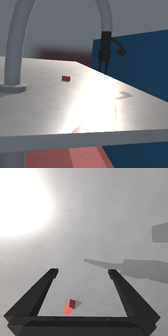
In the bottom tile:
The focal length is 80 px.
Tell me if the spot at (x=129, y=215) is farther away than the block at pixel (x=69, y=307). No
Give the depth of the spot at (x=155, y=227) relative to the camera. 0.136 metres
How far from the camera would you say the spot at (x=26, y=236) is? 0.142 metres
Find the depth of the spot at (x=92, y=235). 0.142 metres
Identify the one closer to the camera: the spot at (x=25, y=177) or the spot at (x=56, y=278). The spot at (x=25, y=177)
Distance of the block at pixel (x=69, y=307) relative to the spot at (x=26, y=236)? 0.197 metres
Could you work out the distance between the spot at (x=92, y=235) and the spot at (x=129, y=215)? 0.071 metres
